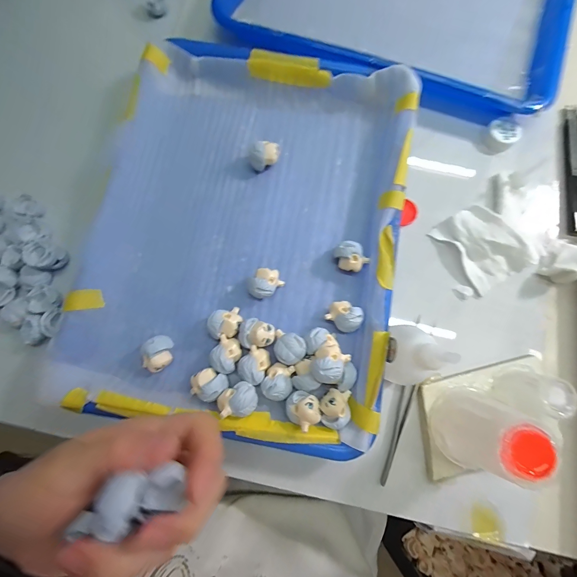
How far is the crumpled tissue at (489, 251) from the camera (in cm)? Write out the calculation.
Edge pixels: (456, 213), (508, 278)
Physical size ≈ 7.4 cm
Size in pixels = √((508 - 456)² + (278 - 213)²) = 83 px
Focal length ≈ 300 px
Distance = focal length × physical size / size in pixels = 300 × 7.4 / 83 = 26.7 cm
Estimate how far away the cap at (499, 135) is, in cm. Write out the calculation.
Edge pixels: (481, 135), (522, 135)
Physical size ≈ 3.9 cm
Size in pixels = 522 - 481 = 41 px
Distance = focal length × physical size / size in pixels = 300 × 3.9 / 41 = 28.5 cm
